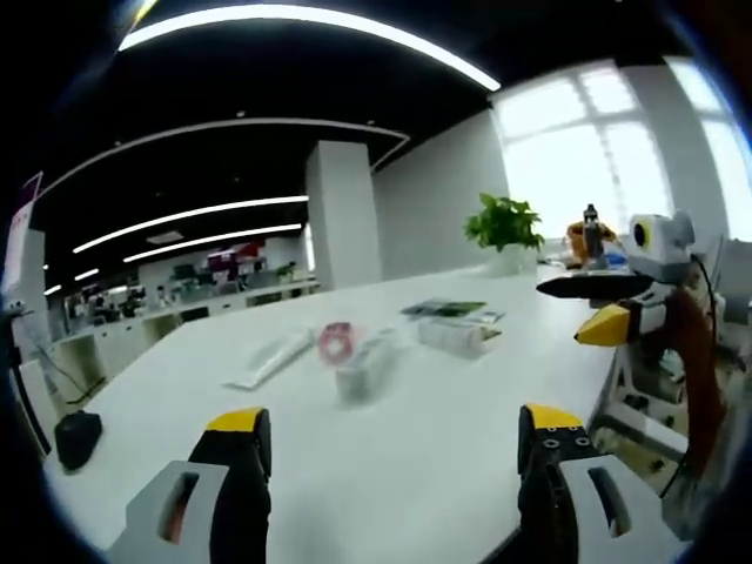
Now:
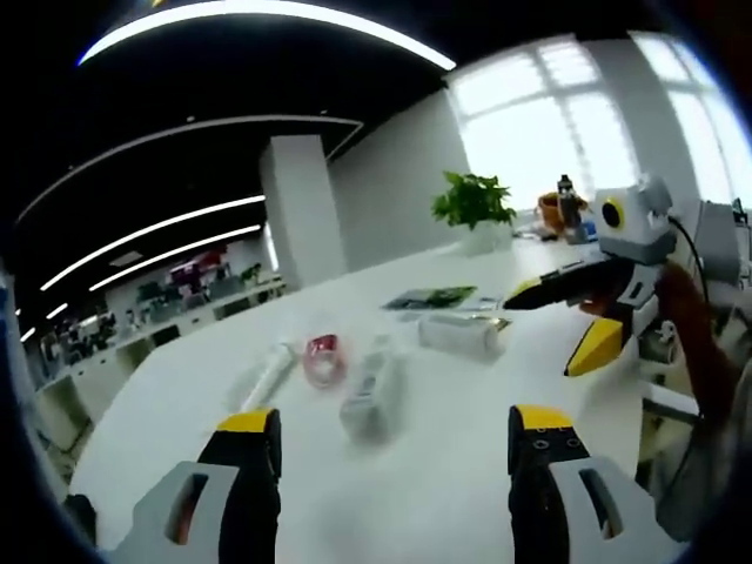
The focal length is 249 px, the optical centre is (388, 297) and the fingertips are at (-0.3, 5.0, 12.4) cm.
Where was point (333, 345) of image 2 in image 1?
[346, 331]
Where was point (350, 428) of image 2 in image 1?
[341, 385]
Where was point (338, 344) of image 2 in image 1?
[351, 331]
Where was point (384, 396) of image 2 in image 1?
[373, 367]
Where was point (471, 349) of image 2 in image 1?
[457, 347]
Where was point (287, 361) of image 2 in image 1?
[304, 343]
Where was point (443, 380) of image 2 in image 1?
[427, 367]
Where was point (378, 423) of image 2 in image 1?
[363, 386]
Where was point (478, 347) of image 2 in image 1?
[463, 345]
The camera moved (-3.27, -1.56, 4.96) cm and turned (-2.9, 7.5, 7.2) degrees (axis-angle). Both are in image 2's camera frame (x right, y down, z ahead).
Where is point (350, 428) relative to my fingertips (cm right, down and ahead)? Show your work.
Match in image 1: (341, 385)
Lens distortion: too large to triangulate
Depth by eye ~ 15.2 cm
Right of the camera ~ -2.6 cm
Down from the camera ~ 8.9 cm
From the fingertips = (right, down, depth) - fingertips = (-2.6, 8.9, 15.2) - (-0.3, 5.0, 12.4) = (-2.3, 3.9, 2.8) cm
Between the fingers? no
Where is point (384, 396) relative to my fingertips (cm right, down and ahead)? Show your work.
Match in image 1: (373, 367)
Lens distortion: too large to triangulate
Depth by eye ~ 17.2 cm
Right of the camera ~ -0.3 cm
Down from the camera ~ 7.3 cm
From the fingertips = (right, down, depth) - fingertips = (-0.3, 7.3, 17.2) - (-0.3, 5.0, 12.4) = (0.0, 2.3, 4.8) cm
Between the fingers? no
